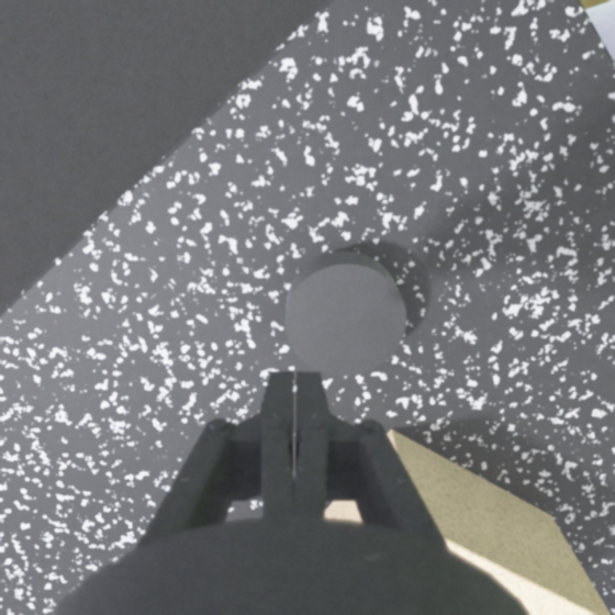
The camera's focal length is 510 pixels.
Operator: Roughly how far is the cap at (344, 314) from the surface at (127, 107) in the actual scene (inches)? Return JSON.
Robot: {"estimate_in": 27.9}
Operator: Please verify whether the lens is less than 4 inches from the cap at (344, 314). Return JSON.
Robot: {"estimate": false}
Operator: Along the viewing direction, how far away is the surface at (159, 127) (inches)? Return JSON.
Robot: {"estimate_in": 32.2}
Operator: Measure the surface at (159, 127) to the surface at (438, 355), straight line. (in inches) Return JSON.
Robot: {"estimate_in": 27.2}
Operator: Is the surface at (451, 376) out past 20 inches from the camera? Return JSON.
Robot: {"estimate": false}
